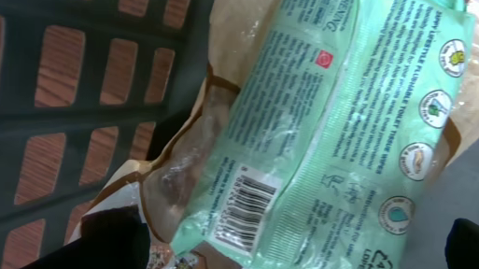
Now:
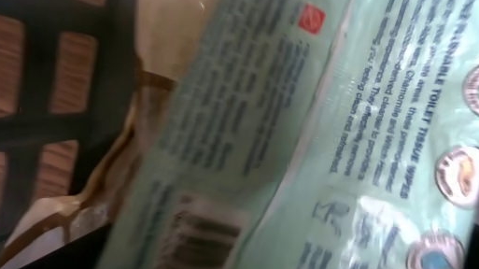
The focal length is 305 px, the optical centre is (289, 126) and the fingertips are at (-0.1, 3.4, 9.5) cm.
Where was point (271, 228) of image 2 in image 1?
[294, 189]
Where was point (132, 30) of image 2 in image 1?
[206, 45]
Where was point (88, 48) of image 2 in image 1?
[169, 58]
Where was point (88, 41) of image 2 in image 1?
[170, 53]
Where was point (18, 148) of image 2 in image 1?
[125, 125]
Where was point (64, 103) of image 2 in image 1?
[152, 95]
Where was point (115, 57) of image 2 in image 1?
[185, 64]
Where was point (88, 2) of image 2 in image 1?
[173, 26]
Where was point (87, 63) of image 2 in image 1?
[168, 67]
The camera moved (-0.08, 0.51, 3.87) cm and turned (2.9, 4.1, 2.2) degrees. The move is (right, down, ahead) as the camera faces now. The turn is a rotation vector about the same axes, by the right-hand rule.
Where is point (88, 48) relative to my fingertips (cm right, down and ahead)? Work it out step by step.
Match in image 1: (169, 58)
Lens distortion: small
With the camera's turn undone = (169, 58) rotated by (-2.9, -4.1, -2.2) degrees = (142, 77)
Shift in x = 142 - 88 = 54 px
Pixels from centre = 142 - 289 = -147 px
Depth = (focal length * move right - pixels from centre * move ahead) / shift = (305 * (-0.08) - (-147) * 3.87) / 54 = (-24.4 - (-568.89)) / 54 = 544.49 / 54 = 10.1 cm
Right of the camera = (x - centre x) * depth / focal length = (88 - 289) * 10.1 / 305 = -6.7 cm
Down from the camera = (y - centre y) * depth / focal length = (48 - 126) * 10.1 / 305 = -2.6 cm
Offset = (right, down, depth) - fingertips = (-6.7, -2.6, 10.1) - (-0.1, 3.4, 9.5) = (-6.6, -6.0, 0.6) cm
Between the fingers? no
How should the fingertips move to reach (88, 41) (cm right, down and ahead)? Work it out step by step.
Match in image 1: (170, 53)
Lens distortion: small
With the camera's turn undone = (170, 53) rotated by (-2.9, -4.1, -2.2) degrees = (143, 72)
Shift in x = 143 - 88 = 55 px
Pixels from centre = 143 - 289 = -146 px
Depth = (focal length * move right - pixels from centre * move ahead) / shift = (305 * (-0.08) - (-146) * 3.87) / 55 = (-24.4 - (-565.02)) / 55 = 540.62 / 55 = 9.8 cm
Right of the camera = (x - centre x) * depth / focal length = (88 - 289) * 9.8 / 305 = -6.5 cm
Down from the camera = (y - centre y) * depth / focal length = (41 - 126) * 9.8 / 305 = -2.7 cm
Offset = (right, down, depth) - fingertips = (-6.5, -2.7, 9.8) - (-0.1, 3.4, 9.5) = (-6.4, -6.1, 0.3) cm
Between the fingers? no
